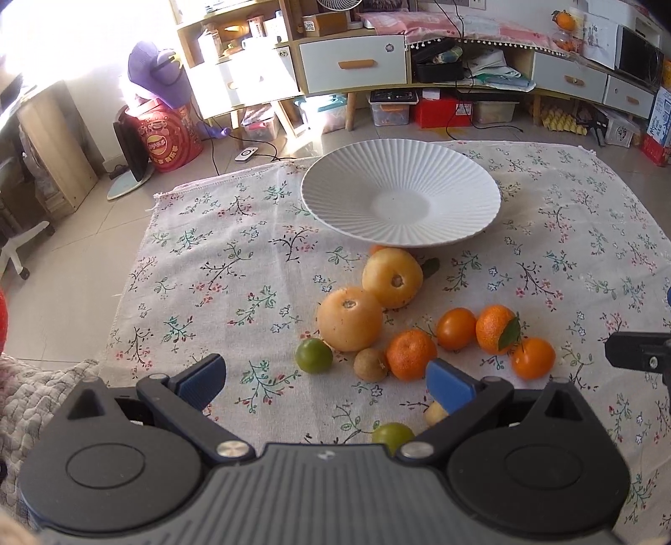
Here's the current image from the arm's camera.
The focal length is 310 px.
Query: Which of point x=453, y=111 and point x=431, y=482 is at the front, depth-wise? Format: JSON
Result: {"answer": "point x=431, y=482"}
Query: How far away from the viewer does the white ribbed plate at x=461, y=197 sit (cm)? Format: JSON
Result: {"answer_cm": 31.1}
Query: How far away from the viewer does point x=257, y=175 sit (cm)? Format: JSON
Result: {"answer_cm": 42.1}
